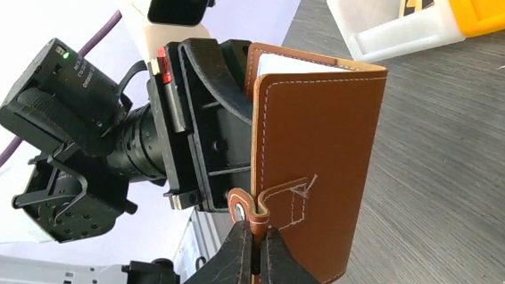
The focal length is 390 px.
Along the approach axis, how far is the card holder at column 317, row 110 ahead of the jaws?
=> 2.5 centimetres
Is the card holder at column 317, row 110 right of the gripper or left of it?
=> right
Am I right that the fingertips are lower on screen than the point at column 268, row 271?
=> no
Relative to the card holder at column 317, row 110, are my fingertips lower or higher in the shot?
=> lower
